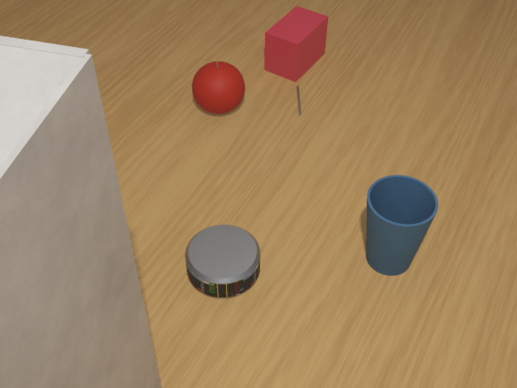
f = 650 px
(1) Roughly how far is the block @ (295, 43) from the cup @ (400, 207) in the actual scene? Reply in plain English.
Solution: Roughly 34 centimetres.
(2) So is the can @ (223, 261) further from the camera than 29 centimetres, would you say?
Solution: yep
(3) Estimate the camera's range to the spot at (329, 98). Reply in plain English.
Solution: 98 centimetres from the camera.
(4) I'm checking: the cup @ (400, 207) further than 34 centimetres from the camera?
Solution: yep
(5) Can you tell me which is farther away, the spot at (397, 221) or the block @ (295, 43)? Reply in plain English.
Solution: The more distant is the block @ (295, 43).
